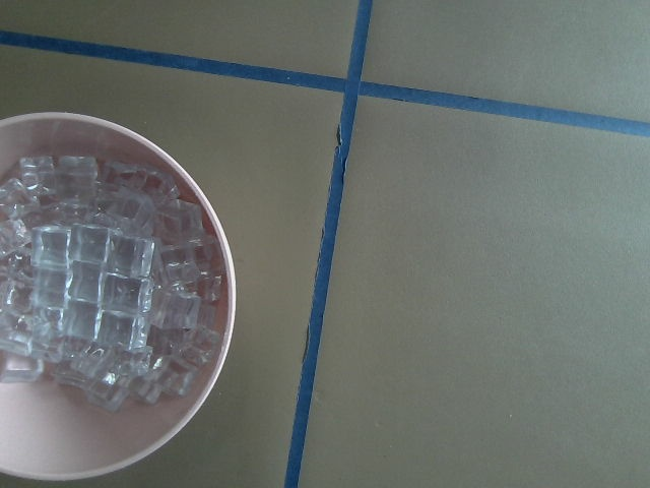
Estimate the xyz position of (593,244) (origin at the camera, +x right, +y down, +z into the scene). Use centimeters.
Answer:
(19.7, 0.1, 34.6)

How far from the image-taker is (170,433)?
26.2 cm

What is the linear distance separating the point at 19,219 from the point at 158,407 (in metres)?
0.153

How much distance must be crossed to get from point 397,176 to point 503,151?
79mm

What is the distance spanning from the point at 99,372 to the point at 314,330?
0.484 feet

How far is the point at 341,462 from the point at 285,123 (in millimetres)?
257

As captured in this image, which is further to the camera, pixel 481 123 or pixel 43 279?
pixel 481 123

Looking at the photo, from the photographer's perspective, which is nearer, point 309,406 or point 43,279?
point 43,279

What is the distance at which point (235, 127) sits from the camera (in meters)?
0.350

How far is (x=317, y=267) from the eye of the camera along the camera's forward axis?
0.351m

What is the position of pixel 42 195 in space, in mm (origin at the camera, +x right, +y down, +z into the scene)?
(-184, -30, 304)

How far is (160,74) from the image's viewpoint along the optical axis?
0.351 metres

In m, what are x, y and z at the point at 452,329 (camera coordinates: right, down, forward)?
(0.094, 0.065, 0.350)

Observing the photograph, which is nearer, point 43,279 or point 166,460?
point 43,279

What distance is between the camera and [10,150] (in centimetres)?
28.7

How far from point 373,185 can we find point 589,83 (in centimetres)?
17.5

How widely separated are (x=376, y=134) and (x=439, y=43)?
0.081 meters

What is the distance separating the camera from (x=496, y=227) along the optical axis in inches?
13.68

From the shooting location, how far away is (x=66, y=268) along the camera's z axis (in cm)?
29.7

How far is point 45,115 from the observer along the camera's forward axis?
26.0 cm

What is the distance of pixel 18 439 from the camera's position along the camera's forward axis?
28.9 cm
